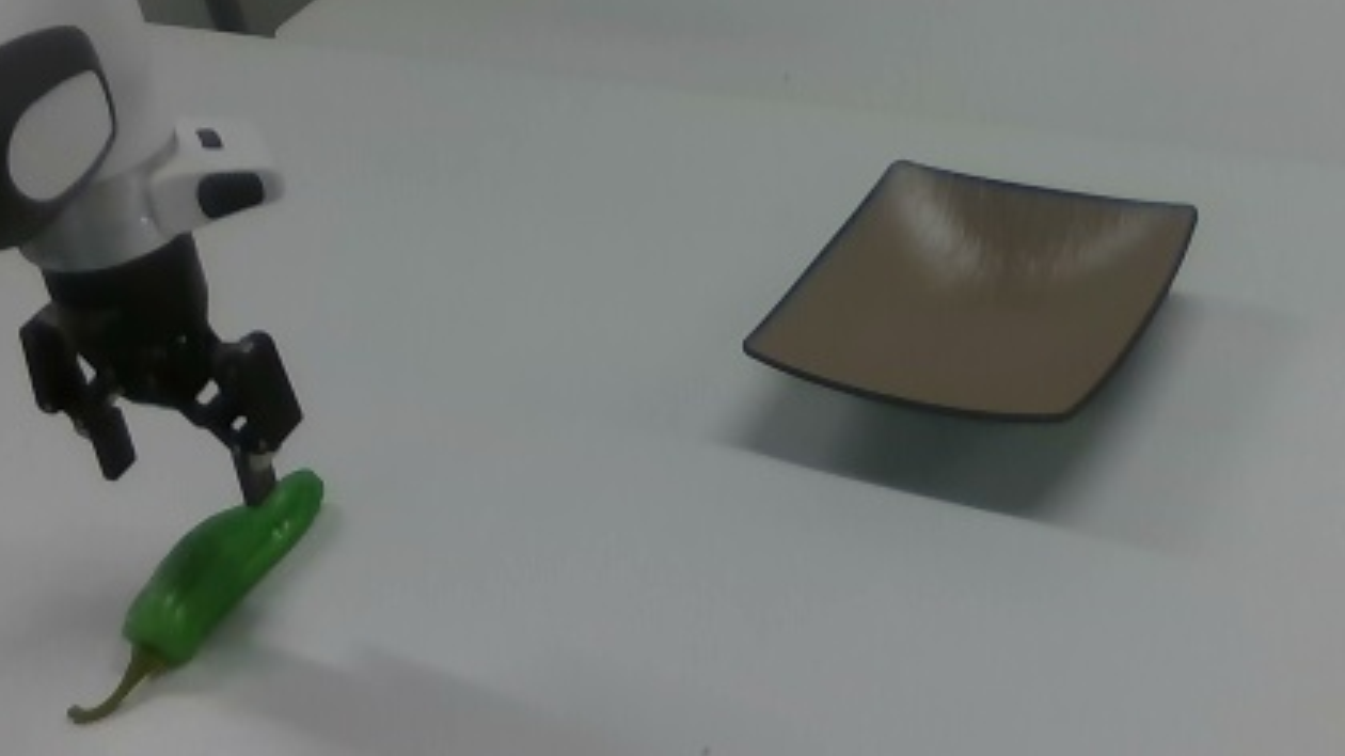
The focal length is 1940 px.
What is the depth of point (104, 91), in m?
0.881
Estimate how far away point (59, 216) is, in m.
0.930
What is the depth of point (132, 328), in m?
0.975
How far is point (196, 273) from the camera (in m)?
1.003
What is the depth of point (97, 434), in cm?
106.3
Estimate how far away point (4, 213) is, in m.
0.835
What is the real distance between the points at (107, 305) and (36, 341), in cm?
9.4
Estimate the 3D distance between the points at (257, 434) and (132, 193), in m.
0.151
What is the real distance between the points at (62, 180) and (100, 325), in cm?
13.8
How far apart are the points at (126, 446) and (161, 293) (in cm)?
15.3
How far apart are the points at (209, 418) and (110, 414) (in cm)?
9.2
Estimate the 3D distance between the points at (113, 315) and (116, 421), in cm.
13.0
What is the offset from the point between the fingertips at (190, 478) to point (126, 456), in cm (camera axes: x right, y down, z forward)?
-4.0, -1.0, 1.5
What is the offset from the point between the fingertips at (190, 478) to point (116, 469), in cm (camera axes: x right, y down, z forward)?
-4.3, -0.4, 0.9
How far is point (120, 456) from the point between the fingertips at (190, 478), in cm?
4.5
